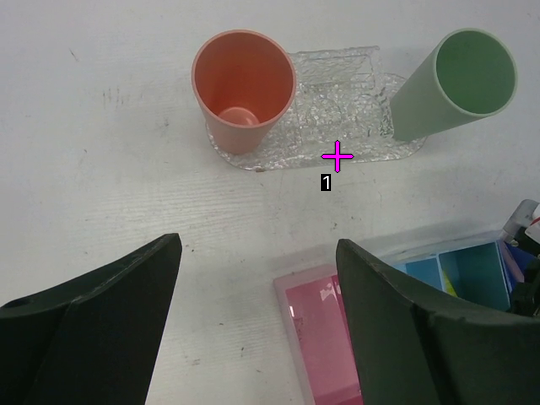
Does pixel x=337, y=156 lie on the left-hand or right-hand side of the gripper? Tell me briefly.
To grasp pixel x=337, y=156, the jaws have to slide right.
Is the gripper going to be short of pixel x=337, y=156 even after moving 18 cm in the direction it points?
yes
